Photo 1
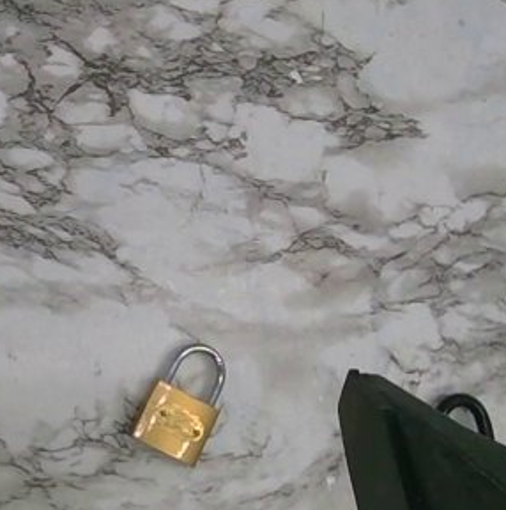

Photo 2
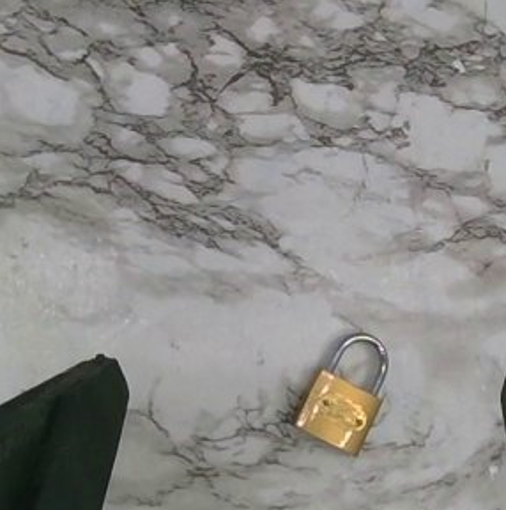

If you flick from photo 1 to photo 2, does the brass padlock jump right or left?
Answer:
right
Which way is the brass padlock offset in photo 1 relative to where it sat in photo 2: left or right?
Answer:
left
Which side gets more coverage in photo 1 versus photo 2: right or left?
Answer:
right
